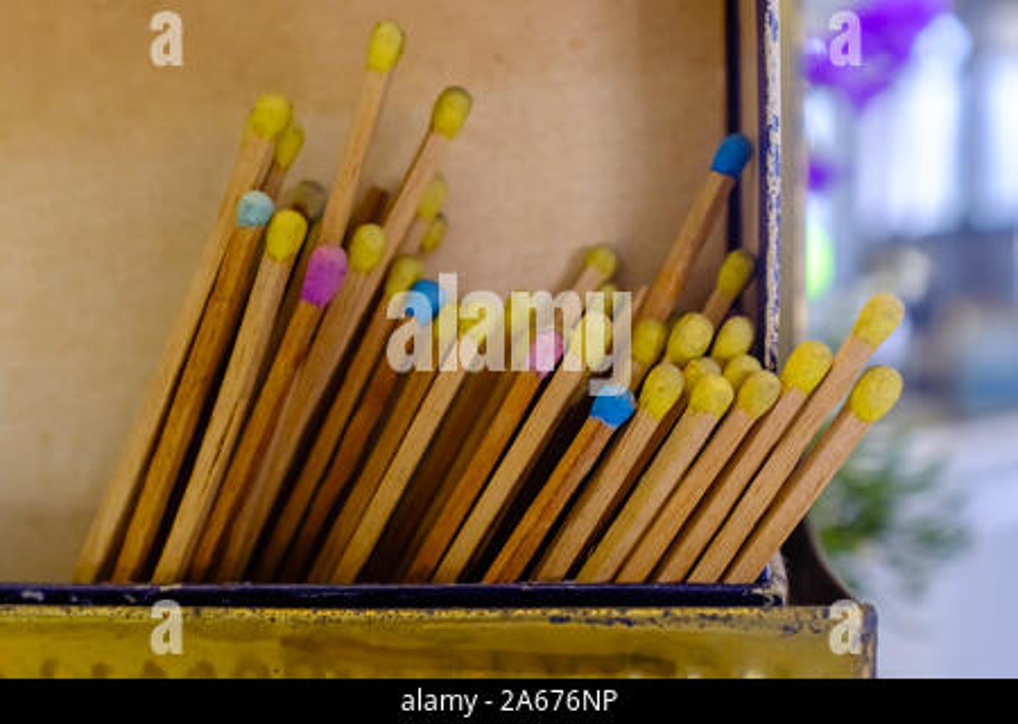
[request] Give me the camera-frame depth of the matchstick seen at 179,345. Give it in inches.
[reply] I'd estimate 6.0 inches.
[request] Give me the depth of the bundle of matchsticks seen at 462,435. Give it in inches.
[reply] I'd estimate 6.3 inches.
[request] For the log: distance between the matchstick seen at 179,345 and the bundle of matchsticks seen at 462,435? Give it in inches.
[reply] I'd say 1.2 inches.
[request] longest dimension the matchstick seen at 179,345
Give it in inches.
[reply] My estimate is 2.0 inches.
